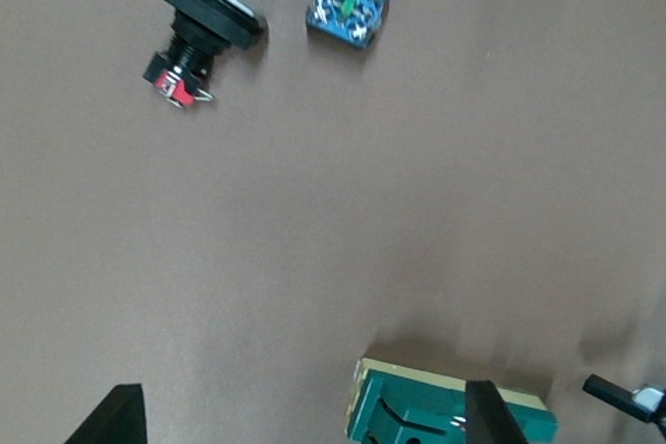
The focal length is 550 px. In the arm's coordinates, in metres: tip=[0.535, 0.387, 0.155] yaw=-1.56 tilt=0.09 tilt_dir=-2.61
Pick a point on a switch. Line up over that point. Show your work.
Switch: pixel (432, 422)
Where the gripper would land: (309, 246)
Gap right in the image ≈ 0.065 m
Gap up in the image ≈ -0.089 m
Image right, in the arm's axes = (cos(yaw), sin(yaw)) = (cos(-1.56), sin(-1.56)) = (0.011, -1.000)
Image up, in the arm's axes = (-sin(yaw), cos(yaw)) = (1.000, 0.011)
Move = gap right × image right + gap up × image up = 0.065 × (0.011, -1.000) + (-0.089) × (1.000, 0.011) = (-0.088, -0.066) m
Target = tip + move = (0.535, 0.387) + (-0.088, -0.066) = (0.447, 0.321) m
Distance to move = √((-0.088)² + (-0.066)²) = 0.110 m
Lined up before the move (within 0.02 m)? 0.110 ≥ 0.02, so no
